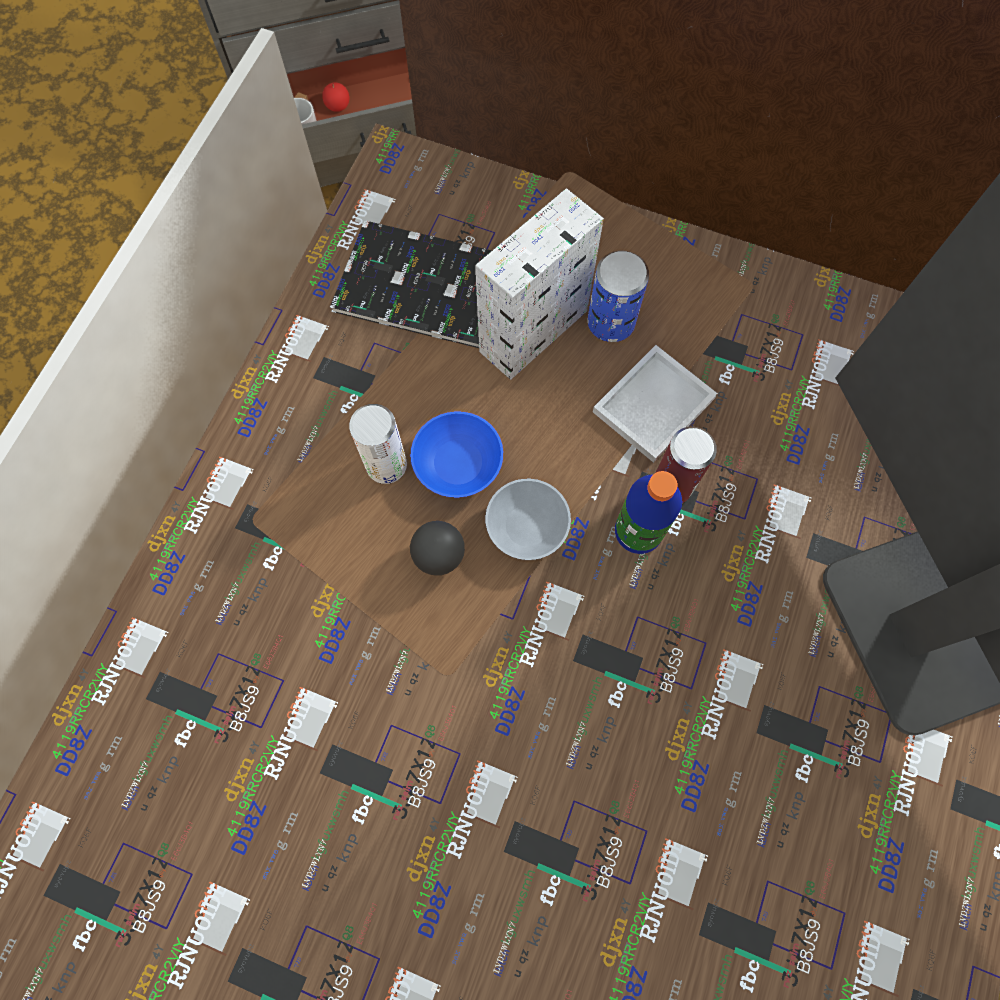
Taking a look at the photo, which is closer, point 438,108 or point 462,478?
point 462,478

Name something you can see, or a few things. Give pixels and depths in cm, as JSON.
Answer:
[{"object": "tray", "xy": [654, 402], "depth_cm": 112.1}, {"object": "can", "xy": [617, 295], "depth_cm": 104.3}]

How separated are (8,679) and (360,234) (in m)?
0.781

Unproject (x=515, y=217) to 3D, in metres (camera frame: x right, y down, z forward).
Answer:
(0.022, -0.410, 1.222)

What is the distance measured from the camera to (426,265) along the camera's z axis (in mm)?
1181

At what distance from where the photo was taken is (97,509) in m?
1.205

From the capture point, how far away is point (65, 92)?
242.1 centimetres

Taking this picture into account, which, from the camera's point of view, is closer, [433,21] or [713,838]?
[713,838]

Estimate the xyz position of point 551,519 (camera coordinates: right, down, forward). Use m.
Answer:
(0.065, 0.025, 1.064)

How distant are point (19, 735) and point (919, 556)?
4.126 feet

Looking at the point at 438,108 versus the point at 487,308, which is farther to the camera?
the point at 438,108

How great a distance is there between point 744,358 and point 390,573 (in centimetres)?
55.7

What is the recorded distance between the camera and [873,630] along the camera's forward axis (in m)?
1.015

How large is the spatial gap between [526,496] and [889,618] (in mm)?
464

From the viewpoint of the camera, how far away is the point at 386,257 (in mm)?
1185

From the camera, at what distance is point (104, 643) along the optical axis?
3.347 ft

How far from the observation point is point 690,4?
3.493 ft

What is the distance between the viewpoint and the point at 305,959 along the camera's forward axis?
90.8 cm
